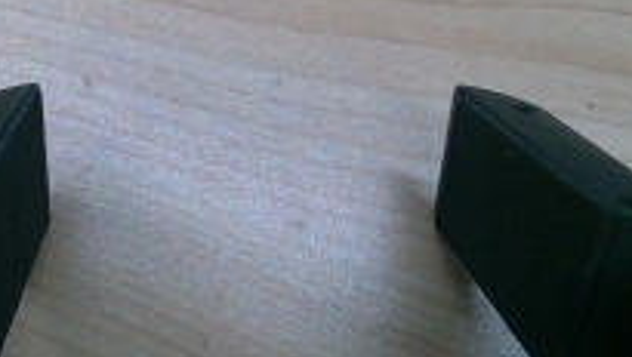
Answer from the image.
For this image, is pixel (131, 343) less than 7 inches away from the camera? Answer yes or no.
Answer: yes
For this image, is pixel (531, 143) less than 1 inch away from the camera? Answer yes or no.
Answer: no
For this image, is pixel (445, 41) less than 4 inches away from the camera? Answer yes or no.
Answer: no
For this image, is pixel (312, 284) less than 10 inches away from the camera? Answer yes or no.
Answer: yes
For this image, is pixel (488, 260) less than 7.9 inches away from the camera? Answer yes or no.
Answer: yes
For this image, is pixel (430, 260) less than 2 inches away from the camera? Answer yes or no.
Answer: no
